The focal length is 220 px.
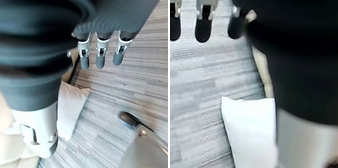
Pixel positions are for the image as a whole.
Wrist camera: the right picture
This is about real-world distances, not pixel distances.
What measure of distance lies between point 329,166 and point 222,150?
63.5 cm

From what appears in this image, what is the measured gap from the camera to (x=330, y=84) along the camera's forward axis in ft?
0.21

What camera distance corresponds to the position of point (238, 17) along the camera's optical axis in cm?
15.3

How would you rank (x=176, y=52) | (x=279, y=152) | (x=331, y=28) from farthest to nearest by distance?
(x=176, y=52) > (x=279, y=152) > (x=331, y=28)

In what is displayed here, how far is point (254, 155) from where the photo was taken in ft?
2.27

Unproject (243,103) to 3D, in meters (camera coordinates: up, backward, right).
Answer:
(-0.065, -0.738, -0.036)

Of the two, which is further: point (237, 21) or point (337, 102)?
point (237, 21)

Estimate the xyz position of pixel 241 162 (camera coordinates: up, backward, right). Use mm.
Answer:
(-241, -695, -42)

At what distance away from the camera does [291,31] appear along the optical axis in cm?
6.1

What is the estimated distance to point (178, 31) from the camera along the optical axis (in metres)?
0.18

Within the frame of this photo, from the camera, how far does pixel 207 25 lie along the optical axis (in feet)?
0.58

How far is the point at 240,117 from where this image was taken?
71.4 centimetres

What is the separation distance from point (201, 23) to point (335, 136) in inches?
5.41

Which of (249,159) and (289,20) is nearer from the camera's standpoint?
(289,20)

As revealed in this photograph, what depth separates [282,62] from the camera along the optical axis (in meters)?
0.07

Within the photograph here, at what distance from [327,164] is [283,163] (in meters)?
0.01

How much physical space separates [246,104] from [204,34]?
1.815 ft
